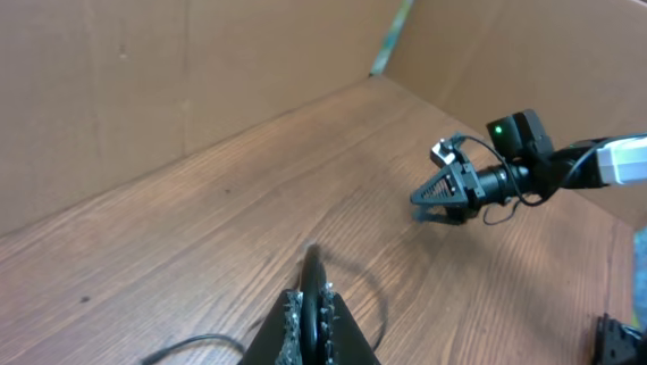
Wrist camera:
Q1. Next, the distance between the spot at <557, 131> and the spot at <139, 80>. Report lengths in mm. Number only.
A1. 976

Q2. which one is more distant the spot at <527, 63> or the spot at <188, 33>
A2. spot at <527, 63>

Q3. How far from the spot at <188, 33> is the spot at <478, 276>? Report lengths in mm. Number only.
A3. 632

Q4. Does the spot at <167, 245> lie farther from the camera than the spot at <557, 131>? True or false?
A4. false

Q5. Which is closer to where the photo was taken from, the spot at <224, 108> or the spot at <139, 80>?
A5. spot at <139, 80>

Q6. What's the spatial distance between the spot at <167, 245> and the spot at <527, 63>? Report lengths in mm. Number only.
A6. 924

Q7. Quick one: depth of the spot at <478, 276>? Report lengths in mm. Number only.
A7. 676

